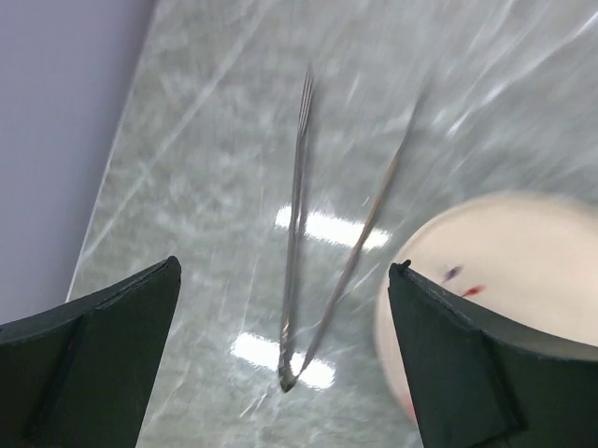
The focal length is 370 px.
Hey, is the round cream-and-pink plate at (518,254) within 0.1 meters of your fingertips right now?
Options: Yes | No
No
